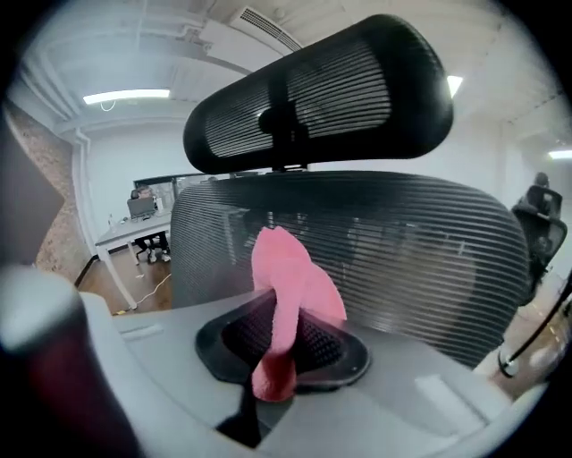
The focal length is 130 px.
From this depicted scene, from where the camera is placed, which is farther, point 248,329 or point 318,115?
point 318,115

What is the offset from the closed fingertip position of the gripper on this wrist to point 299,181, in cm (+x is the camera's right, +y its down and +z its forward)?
(2.0, -9.8, 2.6)

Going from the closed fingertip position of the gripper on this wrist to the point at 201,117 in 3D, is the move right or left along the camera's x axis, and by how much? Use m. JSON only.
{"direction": "left", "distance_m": 0.135}

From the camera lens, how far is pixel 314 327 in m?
0.071

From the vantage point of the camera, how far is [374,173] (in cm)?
10.3

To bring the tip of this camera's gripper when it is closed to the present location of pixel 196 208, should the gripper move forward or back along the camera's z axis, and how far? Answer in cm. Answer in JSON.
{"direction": "forward", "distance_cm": 10.3}

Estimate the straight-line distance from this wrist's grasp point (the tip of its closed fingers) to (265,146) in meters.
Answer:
0.181

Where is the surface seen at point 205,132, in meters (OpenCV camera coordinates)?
(-0.135, -0.152, 0.175)

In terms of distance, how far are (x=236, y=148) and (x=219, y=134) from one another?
3.7 centimetres

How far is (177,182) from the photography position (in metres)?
2.459

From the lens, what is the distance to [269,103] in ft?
0.451

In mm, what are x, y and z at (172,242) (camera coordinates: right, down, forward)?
(-253, 40, 243)

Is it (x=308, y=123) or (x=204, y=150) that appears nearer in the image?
(x=308, y=123)

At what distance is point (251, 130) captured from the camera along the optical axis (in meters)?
0.167

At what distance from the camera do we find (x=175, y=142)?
2.116 metres

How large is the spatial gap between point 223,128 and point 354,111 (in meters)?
0.181

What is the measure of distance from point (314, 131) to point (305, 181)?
7.0 cm

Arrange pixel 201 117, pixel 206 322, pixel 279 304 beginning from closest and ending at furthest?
1. pixel 206 322
2. pixel 279 304
3. pixel 201 117

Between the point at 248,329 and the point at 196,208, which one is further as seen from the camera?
the point at 196,208

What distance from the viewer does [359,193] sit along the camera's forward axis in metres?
0.108

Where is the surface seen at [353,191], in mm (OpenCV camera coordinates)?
(58, -29, 110)

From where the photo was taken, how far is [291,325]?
0.289 feet

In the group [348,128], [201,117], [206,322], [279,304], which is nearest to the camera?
[206,322]

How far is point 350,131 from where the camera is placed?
121mm

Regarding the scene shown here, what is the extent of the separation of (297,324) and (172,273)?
0.313 meters

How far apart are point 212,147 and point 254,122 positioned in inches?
3.47

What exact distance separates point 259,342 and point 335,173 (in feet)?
0.493
